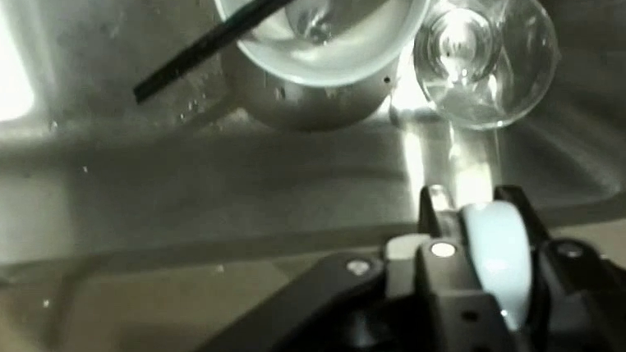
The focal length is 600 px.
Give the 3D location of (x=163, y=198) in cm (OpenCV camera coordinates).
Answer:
(-7.6, 1.2, 31.9)

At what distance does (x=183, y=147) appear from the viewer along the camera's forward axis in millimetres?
394

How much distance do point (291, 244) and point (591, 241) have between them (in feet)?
0.38

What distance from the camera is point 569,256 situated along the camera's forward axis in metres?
0.12

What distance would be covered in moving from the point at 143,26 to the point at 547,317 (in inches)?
12.87

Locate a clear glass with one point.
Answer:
(486, 56)

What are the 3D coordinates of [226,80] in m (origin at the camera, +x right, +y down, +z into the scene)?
(-0.054, -0.061, 0.391)

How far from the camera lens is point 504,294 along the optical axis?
0.13 metres

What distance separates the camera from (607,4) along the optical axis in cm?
27.3

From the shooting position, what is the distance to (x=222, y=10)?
0.30 metres

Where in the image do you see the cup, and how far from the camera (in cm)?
[501, 257], 13.3 cm

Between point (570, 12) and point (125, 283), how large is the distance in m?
0.26

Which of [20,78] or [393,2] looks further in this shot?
[20,78]

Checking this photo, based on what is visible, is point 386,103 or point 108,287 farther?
point 386,103

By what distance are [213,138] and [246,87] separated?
3.9cm

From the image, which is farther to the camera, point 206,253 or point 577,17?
point 577,17

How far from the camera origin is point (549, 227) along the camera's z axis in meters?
0.22

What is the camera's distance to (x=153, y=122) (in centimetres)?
39.7

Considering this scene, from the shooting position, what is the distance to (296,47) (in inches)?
14.28
